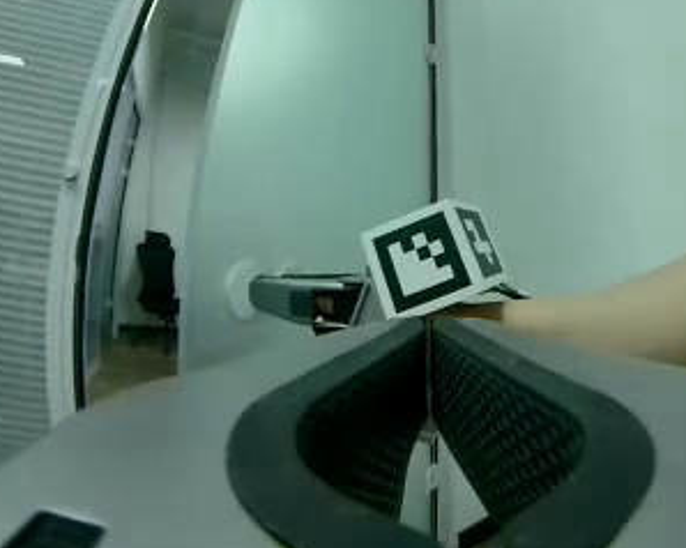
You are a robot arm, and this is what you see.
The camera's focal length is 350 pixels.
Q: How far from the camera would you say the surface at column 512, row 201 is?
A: 98.2 centimetres
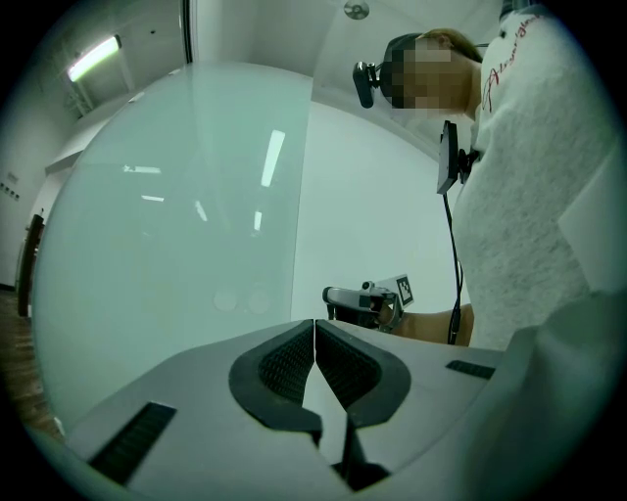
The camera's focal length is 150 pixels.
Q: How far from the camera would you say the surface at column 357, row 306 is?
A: 22.5 centimetres
